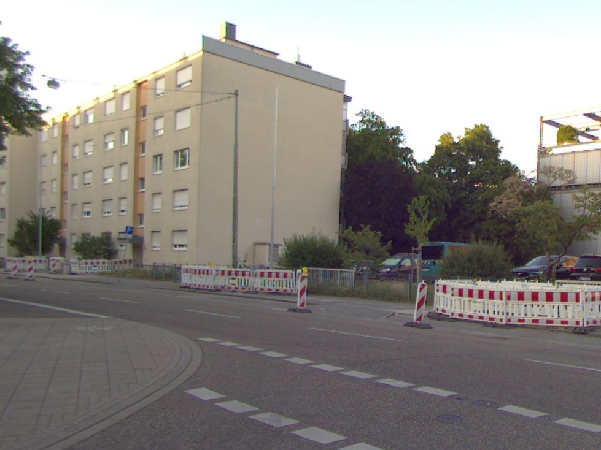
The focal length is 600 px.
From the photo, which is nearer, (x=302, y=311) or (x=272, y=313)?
(x=272, y=313)

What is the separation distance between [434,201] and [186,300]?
3901 cm

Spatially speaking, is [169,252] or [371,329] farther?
[169,252]

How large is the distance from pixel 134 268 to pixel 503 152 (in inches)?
1373

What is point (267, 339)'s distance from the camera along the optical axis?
10043 millimetres

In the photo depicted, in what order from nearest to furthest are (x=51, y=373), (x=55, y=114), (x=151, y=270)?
1. (x=51, y=373)
2. (x=151, y=270)
3. (x=55, y=114)

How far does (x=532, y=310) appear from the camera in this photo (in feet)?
51.0

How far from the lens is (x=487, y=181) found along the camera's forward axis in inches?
2169

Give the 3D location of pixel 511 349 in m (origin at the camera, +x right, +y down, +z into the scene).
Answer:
(3.66, 2.09, 10.02)

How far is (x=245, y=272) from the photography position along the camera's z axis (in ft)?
94.5

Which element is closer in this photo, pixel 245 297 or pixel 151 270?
pixel 245 297

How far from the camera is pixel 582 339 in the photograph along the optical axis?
12110 millimetres

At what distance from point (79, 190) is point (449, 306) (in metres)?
50.4

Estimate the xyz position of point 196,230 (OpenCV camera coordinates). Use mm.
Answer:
(-6889, 444, 42981)

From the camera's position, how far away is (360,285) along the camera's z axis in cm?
2665

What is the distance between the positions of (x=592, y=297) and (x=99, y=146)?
163ft

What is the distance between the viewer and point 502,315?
52.8 ft

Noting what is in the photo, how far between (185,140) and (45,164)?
104 ft

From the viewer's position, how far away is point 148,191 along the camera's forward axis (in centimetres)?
4900

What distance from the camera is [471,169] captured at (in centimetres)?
5670

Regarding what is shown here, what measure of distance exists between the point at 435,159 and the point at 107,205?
31050 millimetres

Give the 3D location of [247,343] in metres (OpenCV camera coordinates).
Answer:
(-0.81, 1.79, 9.68)

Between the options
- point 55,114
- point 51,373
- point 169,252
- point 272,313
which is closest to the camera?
point 51,373
